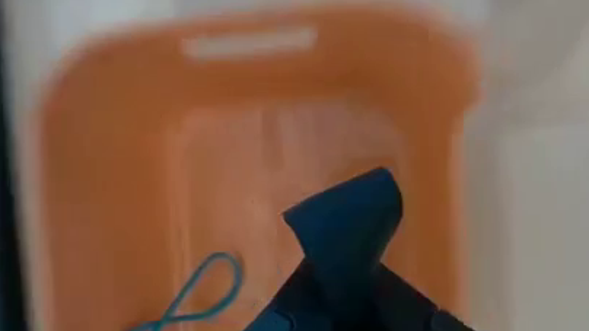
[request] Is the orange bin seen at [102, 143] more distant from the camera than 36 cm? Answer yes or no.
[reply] no
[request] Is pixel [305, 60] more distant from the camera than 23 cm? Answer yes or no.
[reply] no
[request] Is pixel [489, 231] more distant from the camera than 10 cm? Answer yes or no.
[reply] yes
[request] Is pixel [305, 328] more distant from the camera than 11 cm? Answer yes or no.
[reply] no
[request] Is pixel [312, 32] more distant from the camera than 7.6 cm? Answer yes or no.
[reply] yes
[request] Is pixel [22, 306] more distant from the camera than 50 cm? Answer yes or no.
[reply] no
